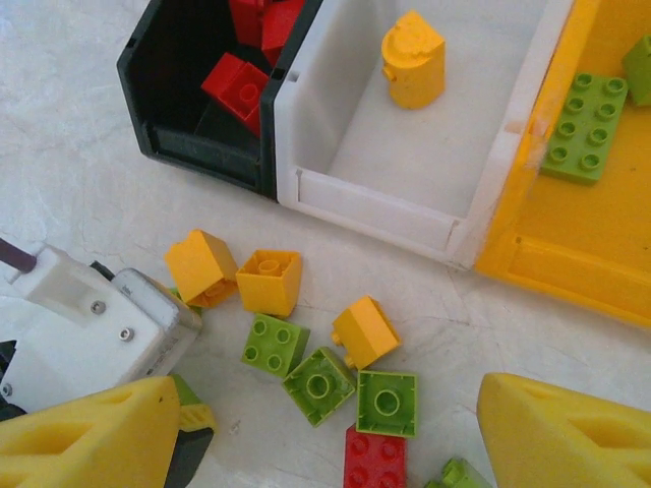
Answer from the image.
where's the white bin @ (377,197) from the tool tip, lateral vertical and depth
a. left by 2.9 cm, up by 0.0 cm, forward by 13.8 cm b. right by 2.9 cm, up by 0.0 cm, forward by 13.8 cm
b. right by 2.9 cm, up by 0.0 cm, forward by 13.8 cm

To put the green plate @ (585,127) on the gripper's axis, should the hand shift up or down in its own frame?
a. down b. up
b. up

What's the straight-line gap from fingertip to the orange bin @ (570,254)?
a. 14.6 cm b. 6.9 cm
a. 14.6 cm

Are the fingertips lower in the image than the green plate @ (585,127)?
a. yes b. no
a. yes

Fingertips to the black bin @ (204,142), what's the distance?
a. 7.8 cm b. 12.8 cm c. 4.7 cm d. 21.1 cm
d. 21.1 cm

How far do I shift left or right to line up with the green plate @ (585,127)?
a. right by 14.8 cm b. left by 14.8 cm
a. right by 14.8 cm

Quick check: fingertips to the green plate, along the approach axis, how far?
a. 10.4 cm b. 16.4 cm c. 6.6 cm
b. 16.4 cm

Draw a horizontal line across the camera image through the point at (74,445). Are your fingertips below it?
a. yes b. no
b. no

